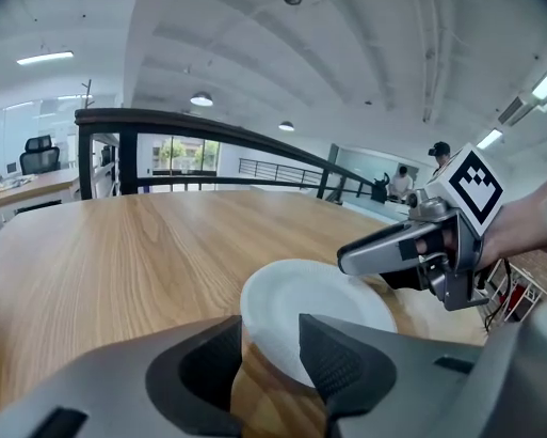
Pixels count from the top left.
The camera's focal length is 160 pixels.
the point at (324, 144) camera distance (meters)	5.9
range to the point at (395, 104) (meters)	3.6
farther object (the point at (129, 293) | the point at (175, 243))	point at (175, 243)
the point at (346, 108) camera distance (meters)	4.9
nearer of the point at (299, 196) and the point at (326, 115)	point at (299, 196)
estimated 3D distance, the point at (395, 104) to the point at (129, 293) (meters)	6.2
